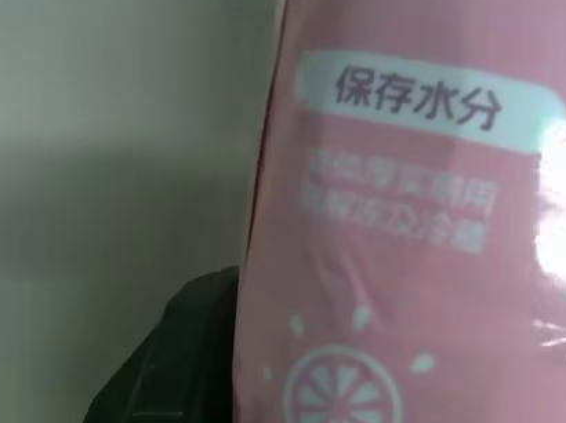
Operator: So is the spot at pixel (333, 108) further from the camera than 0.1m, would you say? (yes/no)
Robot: no
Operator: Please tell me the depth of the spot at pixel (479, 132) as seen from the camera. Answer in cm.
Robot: 5.6cm
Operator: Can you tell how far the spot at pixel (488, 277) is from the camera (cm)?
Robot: 5.6cm
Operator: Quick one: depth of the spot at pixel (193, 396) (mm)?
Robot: 60mm
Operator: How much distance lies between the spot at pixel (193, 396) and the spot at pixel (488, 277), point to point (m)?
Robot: 0.035m
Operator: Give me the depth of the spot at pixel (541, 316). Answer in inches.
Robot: 2.2in
